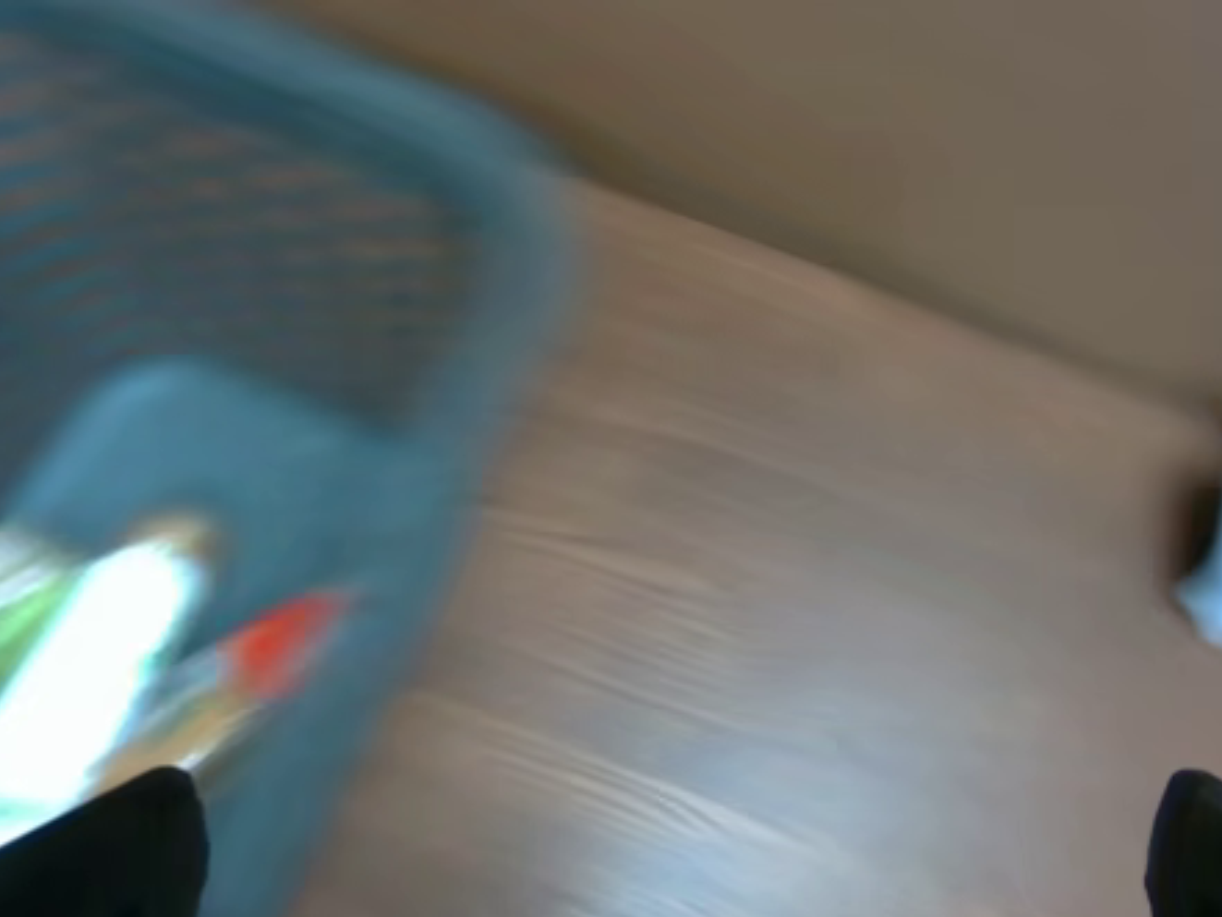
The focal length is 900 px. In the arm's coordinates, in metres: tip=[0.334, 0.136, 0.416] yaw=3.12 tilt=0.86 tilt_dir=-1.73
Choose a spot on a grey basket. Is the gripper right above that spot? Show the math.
Grey basket: pixel (101, 184)
Where the gripper would land: (533, 865)
Error right in the image ≈ -0.213 m
Error up in the image ≈ 0.275 m
Image right, in the arm's axes = (cos(yaw), sin(yaw)) = (cos(3.12), sin(3.12)) = (-1.000, 0.022)
Image up, in the arm's axes = (-sin(yaw), cos(yaw)) = (-0.022, -1.000)
Move = error right · image right + error up · image up = -0.213 · (-1.000, 0.022) + 0.275 · (-0.022, -1.000) = (0.207, -0.280) m
Goal = tip + move = (0.334, 0.136) + (0.207, -0.280) = (0.541, -0.144) m
Length of the move = √(0.207² + (-0.280)²) = 0.348 m
Lined up (within 0.02 m)? 0.348 ≥ 0.02, so no
